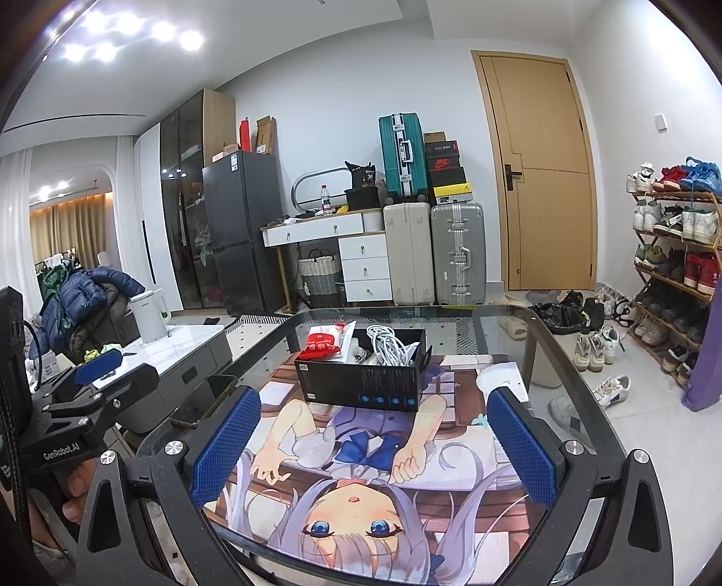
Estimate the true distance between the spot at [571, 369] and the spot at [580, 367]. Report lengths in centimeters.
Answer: It's about 84.3 centimeters.
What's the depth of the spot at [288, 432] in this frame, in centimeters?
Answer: Roughly 33.7 centimeters.
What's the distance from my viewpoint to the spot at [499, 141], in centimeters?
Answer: About 172.3 centimeters from the camera.
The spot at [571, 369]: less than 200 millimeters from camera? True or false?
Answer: false
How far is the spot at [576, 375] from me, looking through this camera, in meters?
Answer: The camera is 0.368 meters from the spot at [576, 375].
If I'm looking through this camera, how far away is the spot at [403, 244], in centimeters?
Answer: The spot at [403, 244] sits about 177.2 centimeters away.
